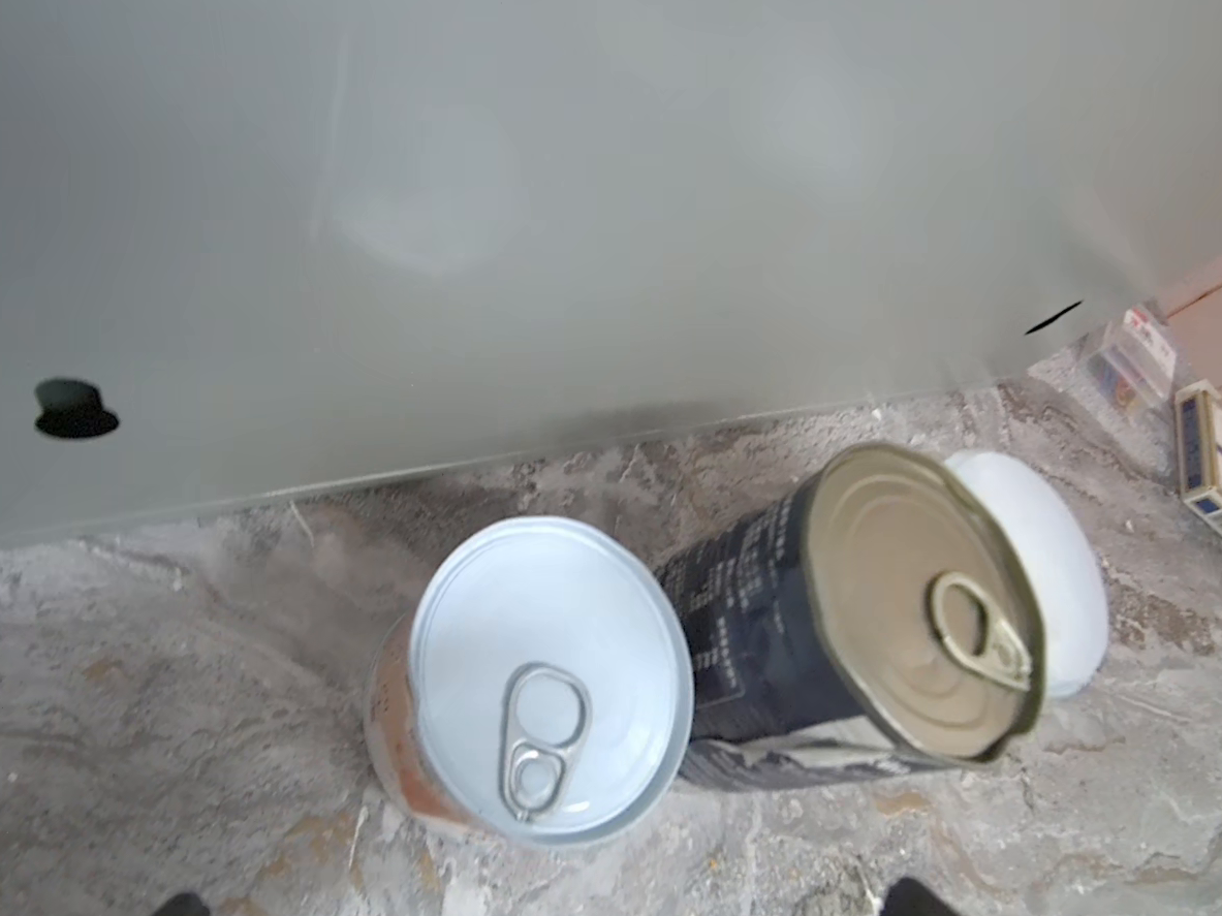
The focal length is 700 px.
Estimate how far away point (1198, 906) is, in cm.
32.7
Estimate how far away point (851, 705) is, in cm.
14.9
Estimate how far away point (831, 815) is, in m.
0.261
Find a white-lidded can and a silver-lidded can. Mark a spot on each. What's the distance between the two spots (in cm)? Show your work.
White-lidded can: pixel (526, 726), depth ≈ 16.3 cm
Silver-lidded can: pixel (856, 605), depth ≈ 15.6 cm
Gap across the image ≈ 7.9 cm
Depth gap = 16.3 - 15.6 = 0.7 cm
Straight-line distance = √(gap across the image² + depth gap²) = √(7.9² + 0.7²) = 7.9 cm
